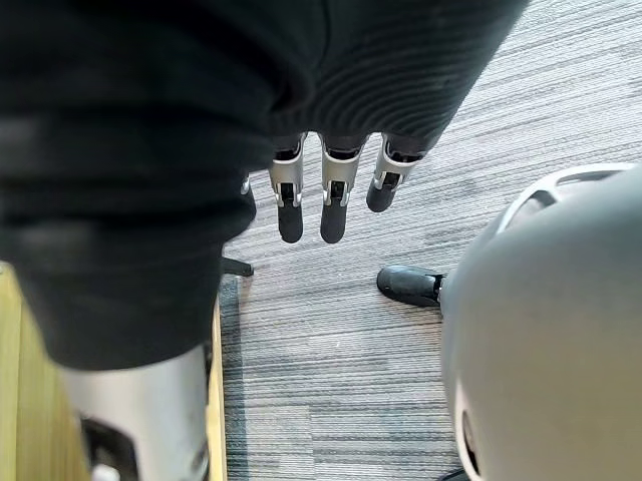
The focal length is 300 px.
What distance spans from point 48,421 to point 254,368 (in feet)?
1.182

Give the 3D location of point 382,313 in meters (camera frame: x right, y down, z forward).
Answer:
(0.129, 0.111, 0.555)

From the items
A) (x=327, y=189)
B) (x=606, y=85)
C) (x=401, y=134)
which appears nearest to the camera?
(x=401, y=134)

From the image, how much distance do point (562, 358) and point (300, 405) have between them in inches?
21.44

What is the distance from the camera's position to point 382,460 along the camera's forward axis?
51.9 centimetres

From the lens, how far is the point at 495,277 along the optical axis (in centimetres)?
15.4

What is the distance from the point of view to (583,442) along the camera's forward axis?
107mm

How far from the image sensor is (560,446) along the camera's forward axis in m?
0.115

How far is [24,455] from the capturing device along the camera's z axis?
0.281 m

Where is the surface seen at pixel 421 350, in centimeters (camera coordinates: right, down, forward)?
(18.8, 16.9, 52.3)

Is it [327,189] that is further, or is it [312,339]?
[312,339]

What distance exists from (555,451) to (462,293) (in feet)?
0.294

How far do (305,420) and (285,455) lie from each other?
0.078 m

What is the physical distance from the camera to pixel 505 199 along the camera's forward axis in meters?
0.511

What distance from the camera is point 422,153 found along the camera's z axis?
0.410ft

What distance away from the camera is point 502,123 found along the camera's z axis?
0.531 metres

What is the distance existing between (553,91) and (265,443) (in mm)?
819

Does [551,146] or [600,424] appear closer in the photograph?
[600,424]

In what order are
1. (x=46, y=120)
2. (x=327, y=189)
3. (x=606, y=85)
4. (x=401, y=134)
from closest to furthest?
(x=46, y=120)
(x=401, y=134)
(x=327, y=189)
(x=606, y=85)

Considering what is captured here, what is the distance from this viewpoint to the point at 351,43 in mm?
54

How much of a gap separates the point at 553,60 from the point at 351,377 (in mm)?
656

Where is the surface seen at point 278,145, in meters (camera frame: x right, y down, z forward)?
(-0.011, -0.035, 0.101)
